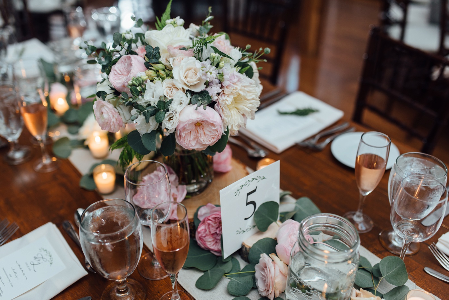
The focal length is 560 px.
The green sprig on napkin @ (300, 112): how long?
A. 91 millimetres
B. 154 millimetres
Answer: A. 91 millimetres
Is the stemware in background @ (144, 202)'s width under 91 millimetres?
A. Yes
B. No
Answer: A. Yes
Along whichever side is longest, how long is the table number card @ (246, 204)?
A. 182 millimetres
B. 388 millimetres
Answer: A. 182 millimetres
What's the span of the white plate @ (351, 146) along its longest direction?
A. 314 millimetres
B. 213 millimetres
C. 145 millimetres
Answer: C. 145 millimetres
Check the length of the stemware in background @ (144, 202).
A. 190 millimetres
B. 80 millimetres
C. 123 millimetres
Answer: A. 190 millimetres
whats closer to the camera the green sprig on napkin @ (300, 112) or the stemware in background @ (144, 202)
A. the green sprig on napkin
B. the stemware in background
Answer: B. the stemware in background
